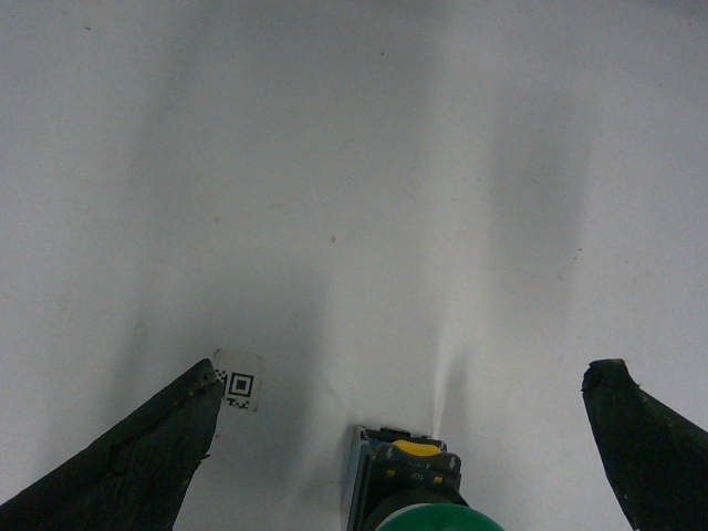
Prompt: Is the spot at pixel (322, 409) in excess of 90 millimeters from the lens? (yes/no)
Response: yes

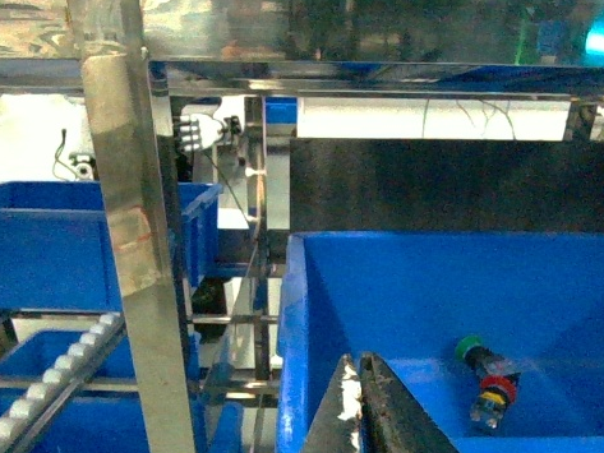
Prompt: Is the spot at pixel (404, 439) in excess of 47 millimeters from the lens? (yes/no)
Response: yes

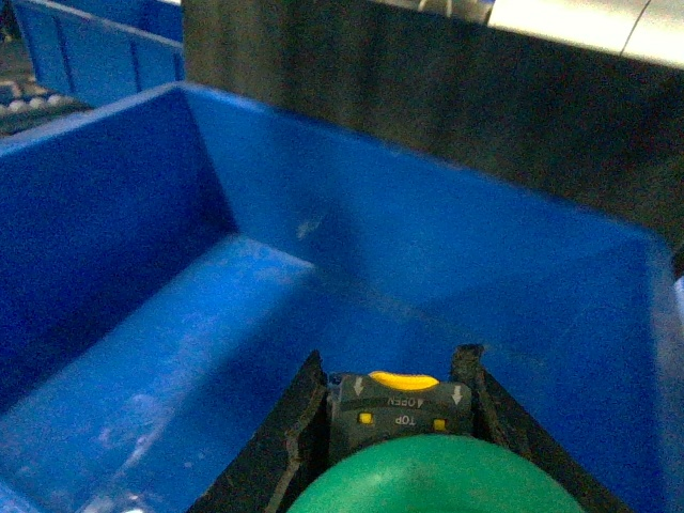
Prompt: Is the spot at pixel (190, 21) in excess of 1000 millimeters from the lens? (yes/no)
Response: no

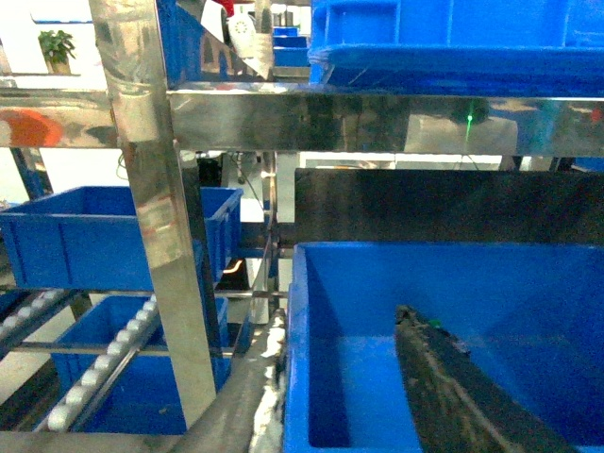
Prompt: Is the spot at pixel (517, 83) in excess of 600 millimeters from the lens? (yes/no)
Response: no

